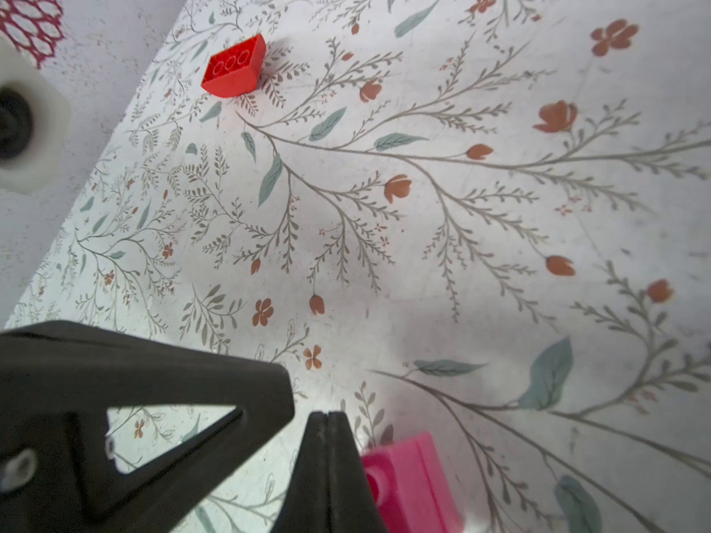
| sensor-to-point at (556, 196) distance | 13 centimeters |
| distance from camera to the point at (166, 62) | 37 centimeters |
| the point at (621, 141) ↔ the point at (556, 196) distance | 3 centimeters |
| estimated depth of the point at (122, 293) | 26 centimeters |
